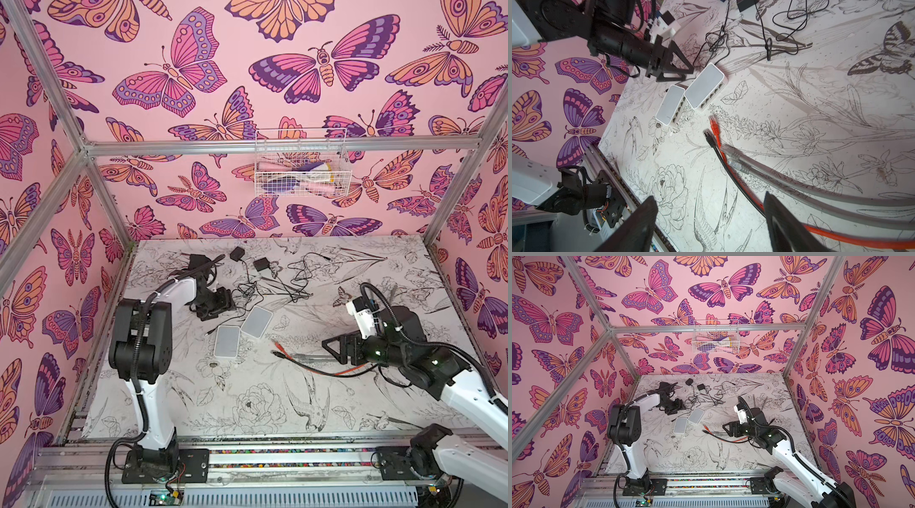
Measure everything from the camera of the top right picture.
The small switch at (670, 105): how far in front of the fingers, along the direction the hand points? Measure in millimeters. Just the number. 302
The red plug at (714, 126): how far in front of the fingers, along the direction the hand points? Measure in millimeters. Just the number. 205
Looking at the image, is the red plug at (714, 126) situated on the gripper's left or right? right
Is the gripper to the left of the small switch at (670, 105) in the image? no
